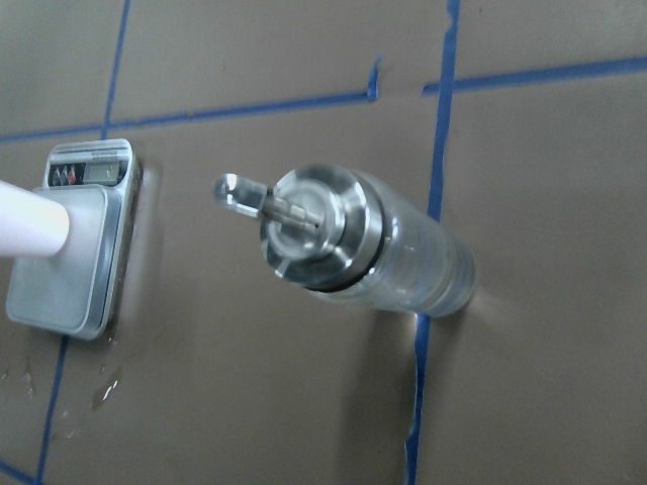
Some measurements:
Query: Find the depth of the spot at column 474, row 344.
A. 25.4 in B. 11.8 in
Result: B
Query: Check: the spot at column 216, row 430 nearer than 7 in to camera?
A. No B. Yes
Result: A
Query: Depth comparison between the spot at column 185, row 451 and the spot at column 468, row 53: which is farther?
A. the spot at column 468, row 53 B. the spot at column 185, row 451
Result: B
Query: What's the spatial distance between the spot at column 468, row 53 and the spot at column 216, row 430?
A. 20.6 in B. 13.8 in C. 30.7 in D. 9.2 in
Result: B
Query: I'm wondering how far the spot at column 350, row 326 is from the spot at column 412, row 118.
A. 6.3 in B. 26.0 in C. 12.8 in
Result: A
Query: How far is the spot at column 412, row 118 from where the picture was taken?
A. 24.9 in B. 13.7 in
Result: B
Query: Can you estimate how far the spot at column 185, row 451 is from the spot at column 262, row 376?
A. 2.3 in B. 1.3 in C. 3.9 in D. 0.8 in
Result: C
